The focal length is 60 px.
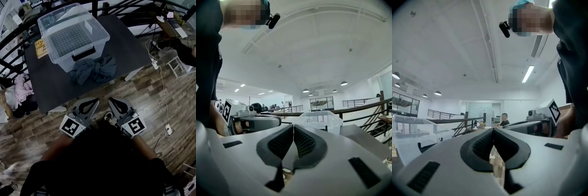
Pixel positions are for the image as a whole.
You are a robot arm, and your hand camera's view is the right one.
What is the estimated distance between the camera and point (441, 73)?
121.82 inches

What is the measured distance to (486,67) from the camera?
2.890m

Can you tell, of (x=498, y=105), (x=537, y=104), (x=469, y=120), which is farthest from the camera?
(x=498, y=105)

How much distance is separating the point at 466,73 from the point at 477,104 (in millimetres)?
3359

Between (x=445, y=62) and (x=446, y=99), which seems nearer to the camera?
(x=445, y=62)

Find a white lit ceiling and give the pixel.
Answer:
(444, 46)

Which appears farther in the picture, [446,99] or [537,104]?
[446,99]

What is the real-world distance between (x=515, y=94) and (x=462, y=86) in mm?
4006

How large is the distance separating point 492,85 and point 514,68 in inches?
71.22

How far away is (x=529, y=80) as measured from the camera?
10.773ft

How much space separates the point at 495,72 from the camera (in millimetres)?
2985

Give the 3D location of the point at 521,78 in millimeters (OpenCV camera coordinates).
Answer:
(2012, -1245, 3317)

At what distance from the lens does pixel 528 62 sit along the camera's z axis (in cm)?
208.7

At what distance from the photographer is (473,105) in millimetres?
5910

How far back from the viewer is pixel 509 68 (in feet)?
9.028

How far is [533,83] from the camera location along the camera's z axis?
10.995 feet

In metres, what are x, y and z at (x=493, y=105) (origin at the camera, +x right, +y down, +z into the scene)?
(0.381, 0.923, 6.715)

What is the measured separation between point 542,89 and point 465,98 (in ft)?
17.597
